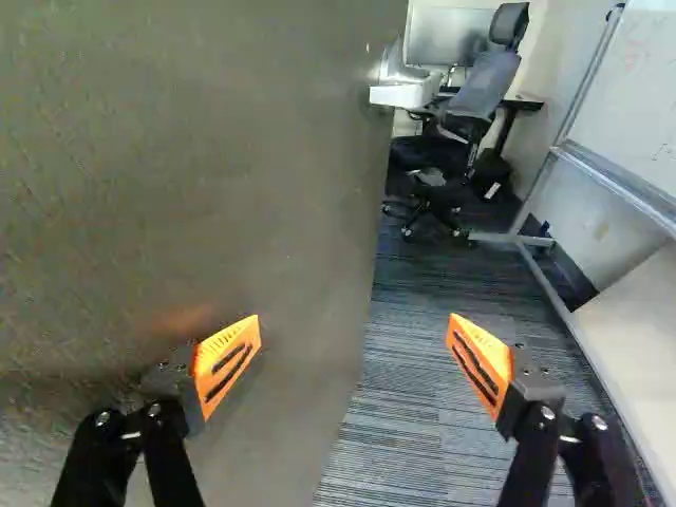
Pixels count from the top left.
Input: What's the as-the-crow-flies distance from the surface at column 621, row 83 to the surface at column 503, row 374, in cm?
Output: ~150.9 cm
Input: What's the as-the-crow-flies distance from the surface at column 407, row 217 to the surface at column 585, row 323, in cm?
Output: ~123.9 cm
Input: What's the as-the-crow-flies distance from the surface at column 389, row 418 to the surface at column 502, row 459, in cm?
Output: ~38.9 cm
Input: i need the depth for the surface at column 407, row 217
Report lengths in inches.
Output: 78.5 in or so.
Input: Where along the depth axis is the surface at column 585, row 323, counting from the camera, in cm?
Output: That's 114.4 cm.
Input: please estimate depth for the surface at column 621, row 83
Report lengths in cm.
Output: Roughly 94.5 cm.
